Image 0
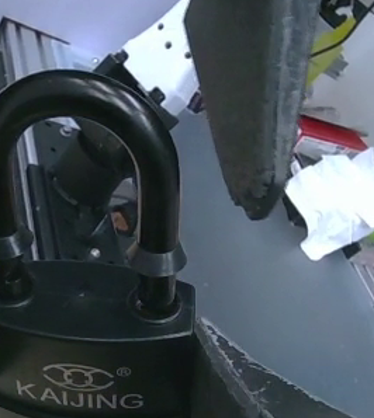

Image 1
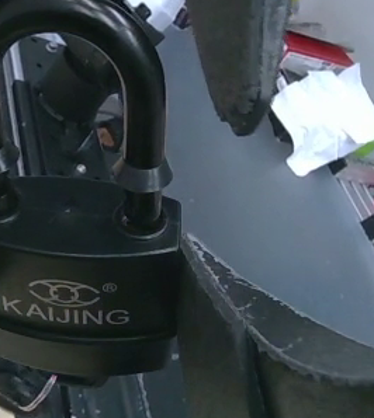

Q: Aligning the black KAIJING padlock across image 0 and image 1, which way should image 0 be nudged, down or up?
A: up
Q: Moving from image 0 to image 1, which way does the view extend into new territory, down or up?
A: down
